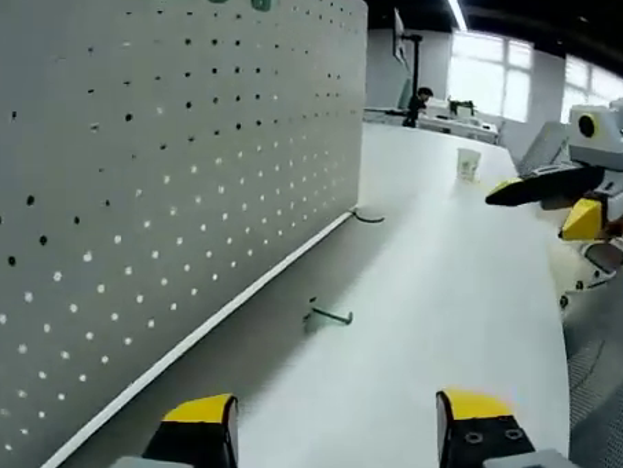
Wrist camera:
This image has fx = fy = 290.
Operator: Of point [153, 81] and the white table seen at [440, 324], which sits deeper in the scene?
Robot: the white table seen at [440, 324]
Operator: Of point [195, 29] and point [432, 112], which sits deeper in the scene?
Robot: point [432, 112]
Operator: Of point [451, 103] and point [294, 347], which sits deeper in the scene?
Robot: point [451, 103]
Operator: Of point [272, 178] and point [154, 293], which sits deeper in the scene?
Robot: point [272, 178]
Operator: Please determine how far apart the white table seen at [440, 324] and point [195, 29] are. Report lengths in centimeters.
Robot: 34.7 centimetres
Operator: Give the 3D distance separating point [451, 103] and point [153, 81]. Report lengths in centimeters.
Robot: 415.0 centimetres
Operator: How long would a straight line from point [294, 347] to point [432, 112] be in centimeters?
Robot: 401.9 centimetres
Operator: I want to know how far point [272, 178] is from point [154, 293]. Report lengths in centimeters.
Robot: 16.6 centimetres
